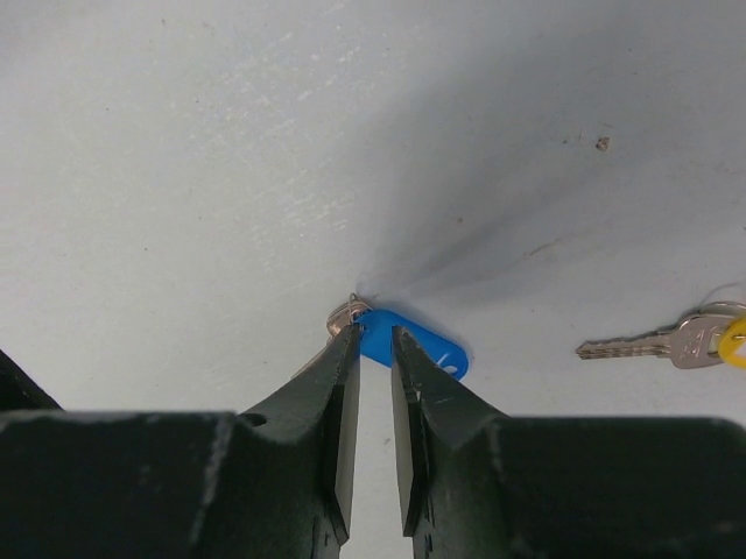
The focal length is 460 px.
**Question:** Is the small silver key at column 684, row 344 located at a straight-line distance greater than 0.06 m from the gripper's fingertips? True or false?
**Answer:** true

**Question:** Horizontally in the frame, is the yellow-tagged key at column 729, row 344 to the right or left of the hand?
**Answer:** right

